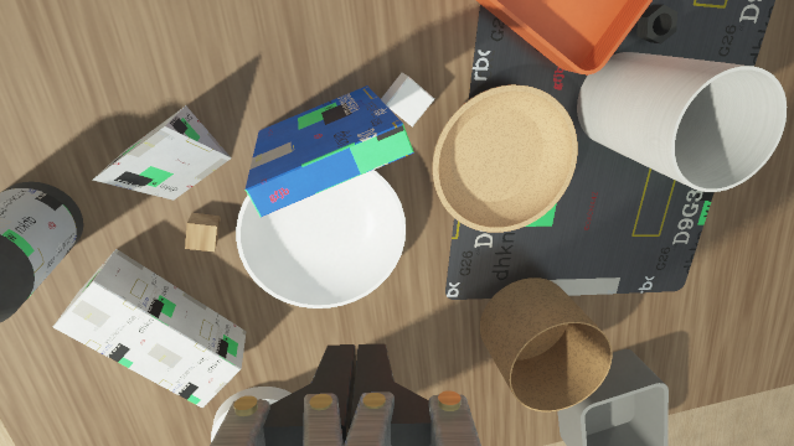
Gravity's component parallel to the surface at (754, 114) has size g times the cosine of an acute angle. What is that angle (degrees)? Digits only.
0

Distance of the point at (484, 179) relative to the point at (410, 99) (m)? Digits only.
0.104

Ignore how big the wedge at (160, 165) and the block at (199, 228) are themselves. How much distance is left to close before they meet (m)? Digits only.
0.016

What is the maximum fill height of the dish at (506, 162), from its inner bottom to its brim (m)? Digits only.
0.021

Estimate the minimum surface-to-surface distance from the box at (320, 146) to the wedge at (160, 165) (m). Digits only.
0.028

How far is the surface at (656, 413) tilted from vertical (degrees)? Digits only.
0

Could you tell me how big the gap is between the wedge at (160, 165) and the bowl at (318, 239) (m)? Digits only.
0.034

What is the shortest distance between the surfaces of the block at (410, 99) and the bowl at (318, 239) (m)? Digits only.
0.044

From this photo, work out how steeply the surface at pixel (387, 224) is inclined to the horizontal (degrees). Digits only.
49

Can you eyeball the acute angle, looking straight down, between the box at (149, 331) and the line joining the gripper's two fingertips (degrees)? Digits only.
46

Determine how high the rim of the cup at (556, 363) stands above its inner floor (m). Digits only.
0.073

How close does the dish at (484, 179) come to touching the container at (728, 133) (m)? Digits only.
0.016

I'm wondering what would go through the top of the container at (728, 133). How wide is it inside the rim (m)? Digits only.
0.078

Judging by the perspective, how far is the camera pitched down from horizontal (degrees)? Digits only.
65

